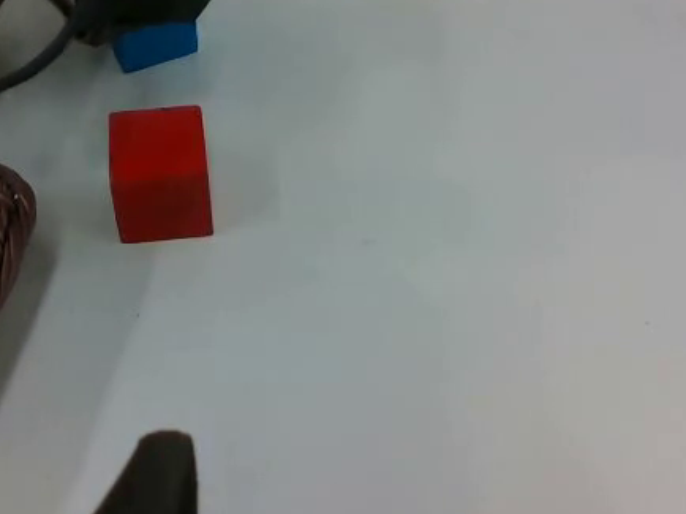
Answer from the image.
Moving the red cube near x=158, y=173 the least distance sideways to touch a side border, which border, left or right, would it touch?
left
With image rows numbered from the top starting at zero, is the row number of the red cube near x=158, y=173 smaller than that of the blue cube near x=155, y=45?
no
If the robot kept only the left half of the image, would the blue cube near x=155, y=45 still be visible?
yes
